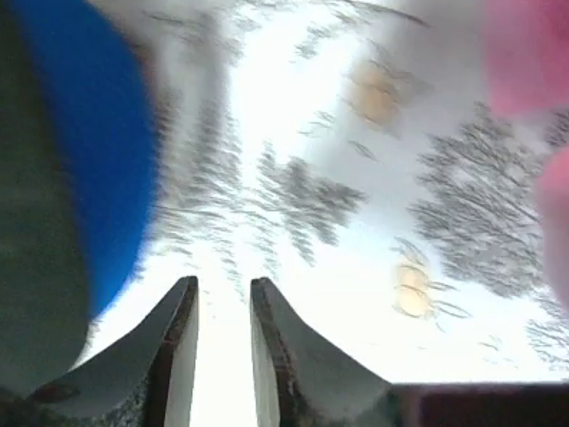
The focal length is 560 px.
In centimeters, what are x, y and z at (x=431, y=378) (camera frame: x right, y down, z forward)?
(4.5, 5.1, 17.7)

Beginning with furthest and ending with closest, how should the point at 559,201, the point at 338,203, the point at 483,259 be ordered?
the point at 338,203, the point at 483,259, the point at 559,201

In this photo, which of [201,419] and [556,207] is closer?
[556,207]

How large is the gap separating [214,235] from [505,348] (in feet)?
0.345

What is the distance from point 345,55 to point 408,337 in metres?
0.087

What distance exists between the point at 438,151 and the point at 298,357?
3.46 inches

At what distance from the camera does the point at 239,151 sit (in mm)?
196

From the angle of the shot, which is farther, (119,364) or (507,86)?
(507,86)

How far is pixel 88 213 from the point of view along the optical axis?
16.1cm

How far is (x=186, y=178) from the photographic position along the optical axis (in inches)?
8.42

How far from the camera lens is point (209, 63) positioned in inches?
7.64

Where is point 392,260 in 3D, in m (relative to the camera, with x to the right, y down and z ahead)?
(0.032, 0.014, 0.174)

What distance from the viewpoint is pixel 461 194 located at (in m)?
0.158

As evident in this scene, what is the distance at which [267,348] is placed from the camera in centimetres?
9.4

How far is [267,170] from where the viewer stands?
0.191 metres

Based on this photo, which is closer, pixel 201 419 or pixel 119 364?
pixel 119 364

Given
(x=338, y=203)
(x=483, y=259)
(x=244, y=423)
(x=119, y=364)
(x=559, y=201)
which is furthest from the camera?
(x=244, y=423)

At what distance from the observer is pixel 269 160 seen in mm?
190

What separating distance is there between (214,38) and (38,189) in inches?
3.15

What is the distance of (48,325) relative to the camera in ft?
0.544

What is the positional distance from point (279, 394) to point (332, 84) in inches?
4.55

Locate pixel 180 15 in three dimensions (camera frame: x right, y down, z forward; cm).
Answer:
(-3.7, -7.0, 19.5)

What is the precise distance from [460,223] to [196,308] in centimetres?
7.7
